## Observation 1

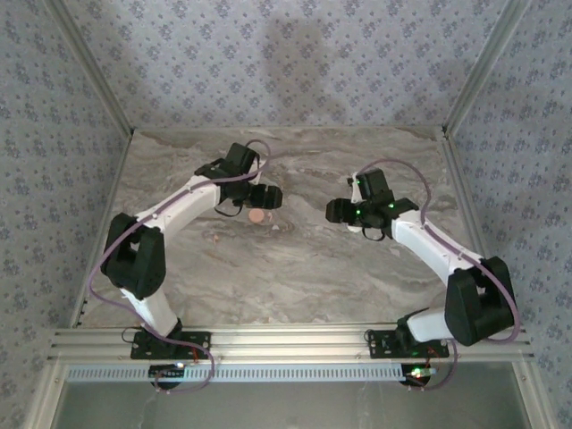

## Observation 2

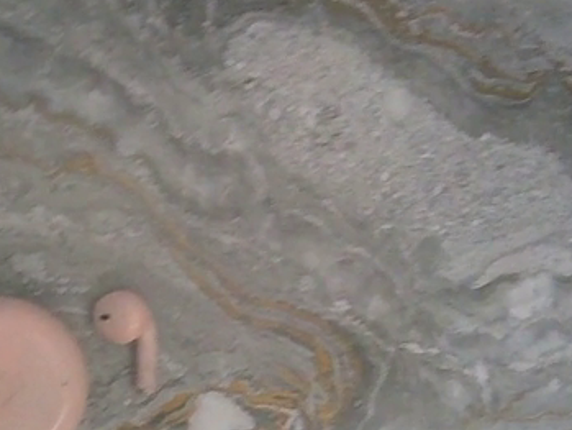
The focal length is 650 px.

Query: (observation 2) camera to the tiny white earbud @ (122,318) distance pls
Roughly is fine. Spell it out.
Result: Seven inches
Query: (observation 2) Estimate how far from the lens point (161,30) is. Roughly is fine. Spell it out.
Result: Eight inches
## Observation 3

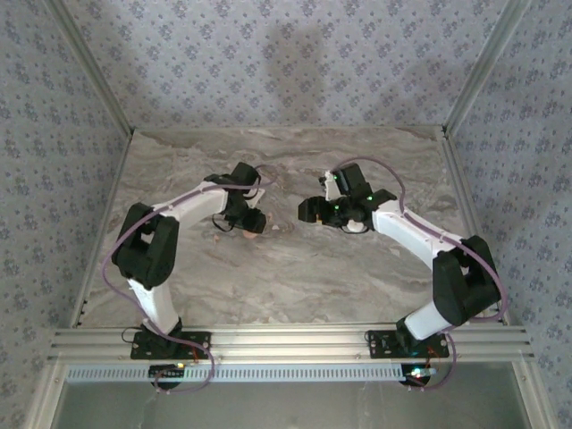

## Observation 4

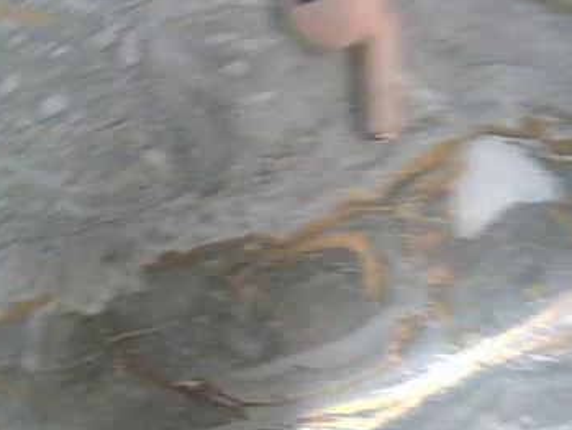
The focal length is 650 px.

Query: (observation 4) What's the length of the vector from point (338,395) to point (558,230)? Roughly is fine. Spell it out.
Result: Two inches
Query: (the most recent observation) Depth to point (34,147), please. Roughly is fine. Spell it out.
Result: Four inches
